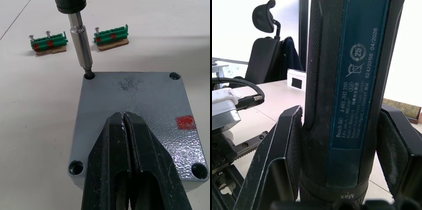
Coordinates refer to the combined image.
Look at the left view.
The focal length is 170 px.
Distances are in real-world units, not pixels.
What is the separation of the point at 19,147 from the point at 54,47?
148mm

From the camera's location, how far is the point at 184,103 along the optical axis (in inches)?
4.38

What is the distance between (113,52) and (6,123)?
159 mm

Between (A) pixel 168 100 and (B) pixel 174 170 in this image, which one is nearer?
(B) pixel 174 170

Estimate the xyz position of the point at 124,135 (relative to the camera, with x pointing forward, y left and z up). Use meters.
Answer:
(0.075, -0.008, -0.013)

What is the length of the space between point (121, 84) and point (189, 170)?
0.068 metres

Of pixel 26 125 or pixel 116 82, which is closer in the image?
pixel 116 82

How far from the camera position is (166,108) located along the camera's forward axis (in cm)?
10.9

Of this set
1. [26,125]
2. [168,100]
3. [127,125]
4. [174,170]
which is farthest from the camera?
[26,125]

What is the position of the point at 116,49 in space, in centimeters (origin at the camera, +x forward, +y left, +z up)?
(24.4, -1.6, 7.9)

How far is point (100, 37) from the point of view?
235 mm

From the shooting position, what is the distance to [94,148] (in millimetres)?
71

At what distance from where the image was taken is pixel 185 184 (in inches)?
3.42

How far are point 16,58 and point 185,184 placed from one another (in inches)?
9.80

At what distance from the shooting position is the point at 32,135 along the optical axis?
0.167 metres

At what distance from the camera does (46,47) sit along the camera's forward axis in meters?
0.238

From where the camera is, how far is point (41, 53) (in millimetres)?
239

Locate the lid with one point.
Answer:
(141,113)
